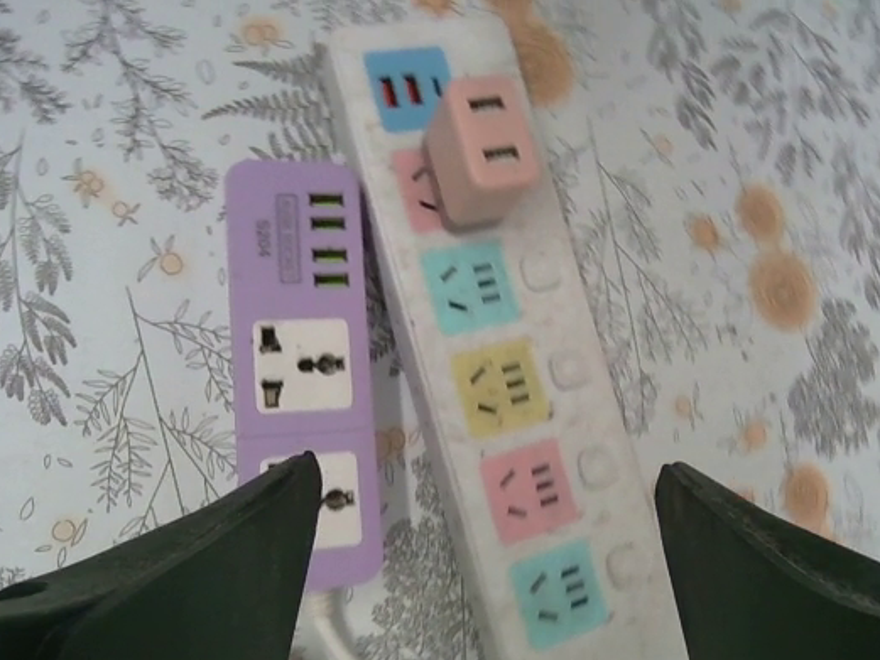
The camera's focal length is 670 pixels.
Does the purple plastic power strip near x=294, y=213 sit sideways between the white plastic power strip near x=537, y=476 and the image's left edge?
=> Yes
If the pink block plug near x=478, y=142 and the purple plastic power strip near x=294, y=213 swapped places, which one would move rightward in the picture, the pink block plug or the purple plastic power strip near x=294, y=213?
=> The purple plastic power strip
